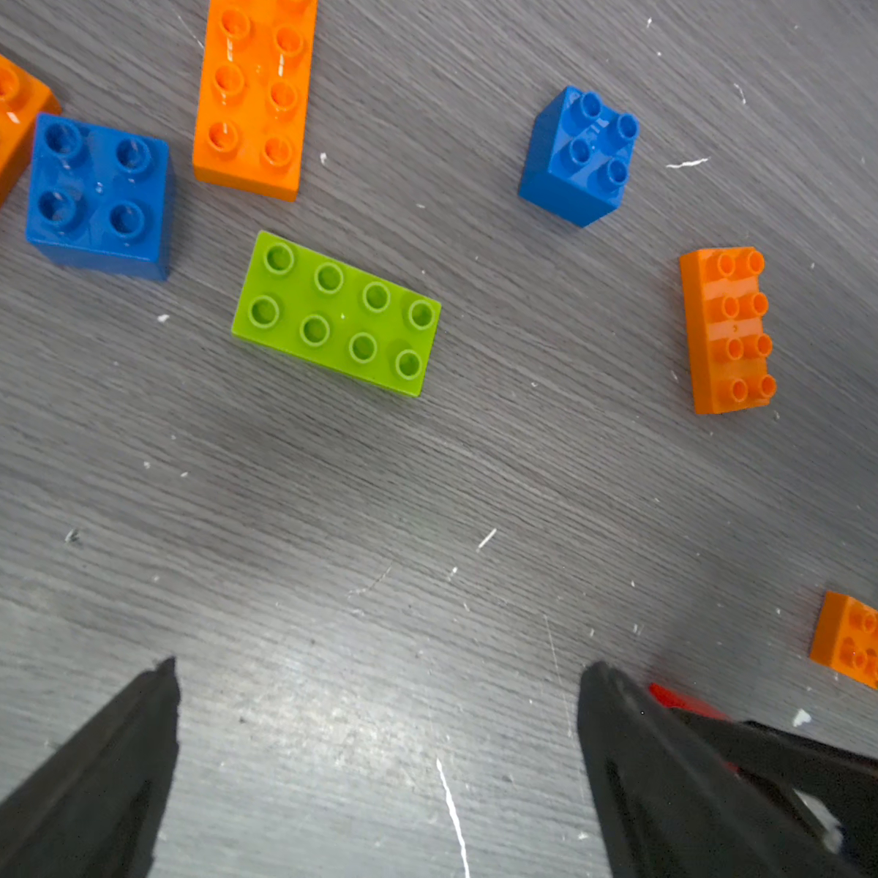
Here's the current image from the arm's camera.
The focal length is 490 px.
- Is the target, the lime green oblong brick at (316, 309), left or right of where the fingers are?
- Left.
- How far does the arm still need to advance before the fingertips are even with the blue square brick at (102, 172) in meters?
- 0.080 m.
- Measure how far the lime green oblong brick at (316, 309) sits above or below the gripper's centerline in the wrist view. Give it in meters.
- Up by 0.048 m.
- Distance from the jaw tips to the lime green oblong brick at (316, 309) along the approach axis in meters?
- 0.091 m.
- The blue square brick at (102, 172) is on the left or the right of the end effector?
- Left.
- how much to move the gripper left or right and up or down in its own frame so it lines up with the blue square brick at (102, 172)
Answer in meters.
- Left by 0.070 m, up by 0.085 m.
